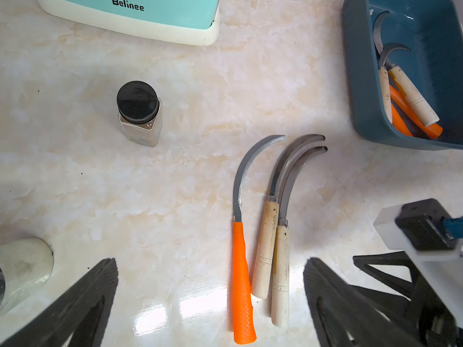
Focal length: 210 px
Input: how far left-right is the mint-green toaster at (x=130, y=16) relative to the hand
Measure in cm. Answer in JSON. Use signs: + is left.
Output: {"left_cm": 11.4}
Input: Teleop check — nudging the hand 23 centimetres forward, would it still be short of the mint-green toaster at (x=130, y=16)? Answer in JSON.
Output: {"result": true}
